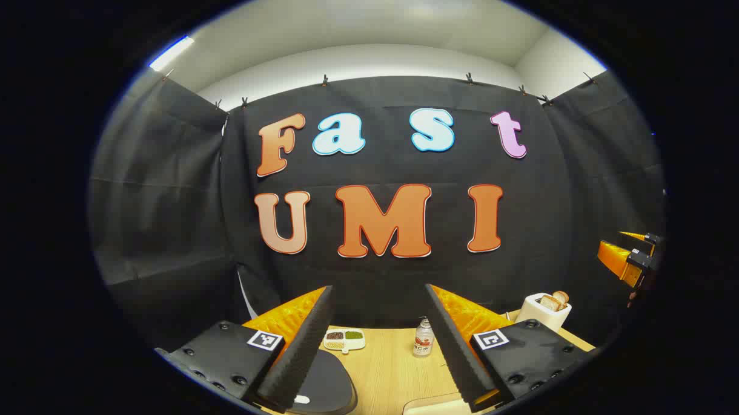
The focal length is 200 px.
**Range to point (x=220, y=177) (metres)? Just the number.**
0.888

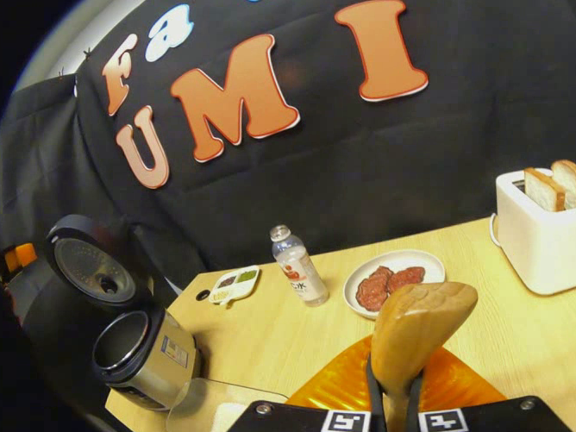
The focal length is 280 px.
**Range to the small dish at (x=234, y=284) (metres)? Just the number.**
0.792

